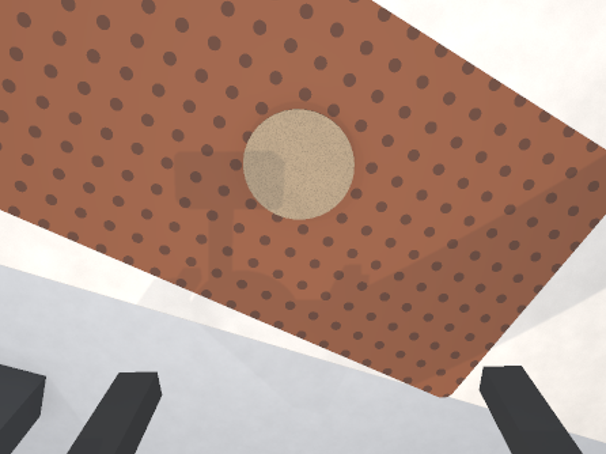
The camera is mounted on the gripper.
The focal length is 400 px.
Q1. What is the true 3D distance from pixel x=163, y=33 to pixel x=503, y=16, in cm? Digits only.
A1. 23.2

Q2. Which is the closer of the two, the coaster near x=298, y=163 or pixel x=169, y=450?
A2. coaster near x=298, y=163

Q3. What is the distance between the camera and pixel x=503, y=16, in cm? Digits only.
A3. 27.0

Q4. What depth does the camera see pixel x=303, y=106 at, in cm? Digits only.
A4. 29.4

